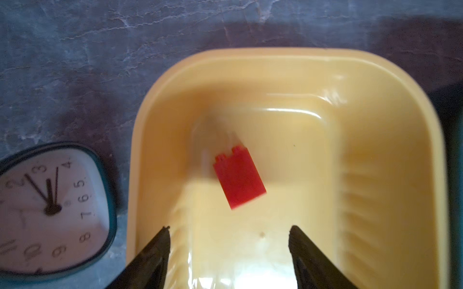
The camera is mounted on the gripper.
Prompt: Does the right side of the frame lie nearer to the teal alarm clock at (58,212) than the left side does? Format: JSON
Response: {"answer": "no"}

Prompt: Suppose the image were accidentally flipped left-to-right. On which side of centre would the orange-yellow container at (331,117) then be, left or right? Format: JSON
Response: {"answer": "left"}

